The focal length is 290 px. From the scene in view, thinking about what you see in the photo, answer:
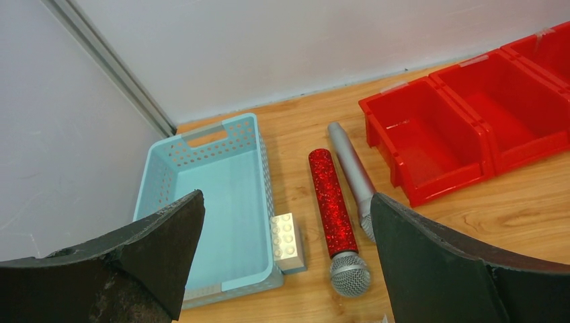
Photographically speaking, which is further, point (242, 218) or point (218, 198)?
point (218, 198)

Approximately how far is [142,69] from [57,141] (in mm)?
231

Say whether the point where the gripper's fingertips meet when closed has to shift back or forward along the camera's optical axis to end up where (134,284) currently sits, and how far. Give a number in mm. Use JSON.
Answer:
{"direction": "back", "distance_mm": 68}

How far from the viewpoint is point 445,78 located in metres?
0.464

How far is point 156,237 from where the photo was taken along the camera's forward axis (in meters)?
0.095

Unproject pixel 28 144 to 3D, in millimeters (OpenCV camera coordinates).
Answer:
(-361, -27, 396)

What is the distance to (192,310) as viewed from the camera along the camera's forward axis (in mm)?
416

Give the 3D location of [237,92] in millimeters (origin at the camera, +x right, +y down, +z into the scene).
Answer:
(-117, -159, 647)

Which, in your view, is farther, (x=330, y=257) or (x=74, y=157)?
(x=74, y=157)

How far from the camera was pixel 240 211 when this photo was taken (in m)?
0.494

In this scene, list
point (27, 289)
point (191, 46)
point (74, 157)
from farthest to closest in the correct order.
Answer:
point (191, 46)
point (74, 157)
point (27, 289)

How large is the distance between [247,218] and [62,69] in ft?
1.276

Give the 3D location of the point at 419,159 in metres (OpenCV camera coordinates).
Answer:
(0.207, -0.007, 0.463)

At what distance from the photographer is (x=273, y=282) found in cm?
38.0

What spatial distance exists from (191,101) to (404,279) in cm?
64.1

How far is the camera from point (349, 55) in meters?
0.588

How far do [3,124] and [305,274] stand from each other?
444 millimetres

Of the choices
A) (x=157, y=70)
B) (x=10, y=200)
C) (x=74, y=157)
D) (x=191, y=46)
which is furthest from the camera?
(x=157, y=70)

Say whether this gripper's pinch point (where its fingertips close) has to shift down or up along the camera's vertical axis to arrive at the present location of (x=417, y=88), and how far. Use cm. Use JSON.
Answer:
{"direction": "up", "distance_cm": 13.9}

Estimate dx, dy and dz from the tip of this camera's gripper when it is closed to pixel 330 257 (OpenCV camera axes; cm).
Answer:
(5.4, 10.4, 23.0)

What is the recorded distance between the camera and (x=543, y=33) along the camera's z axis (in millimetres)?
454

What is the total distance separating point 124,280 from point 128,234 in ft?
0.055

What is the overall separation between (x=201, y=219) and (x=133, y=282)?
0.062m

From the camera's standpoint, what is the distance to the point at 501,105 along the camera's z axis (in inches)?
18.90

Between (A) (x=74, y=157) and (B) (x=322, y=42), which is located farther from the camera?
(B) (x=322, y=42)

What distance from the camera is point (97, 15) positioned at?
1.669ft

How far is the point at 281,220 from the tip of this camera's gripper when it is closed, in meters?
0.257
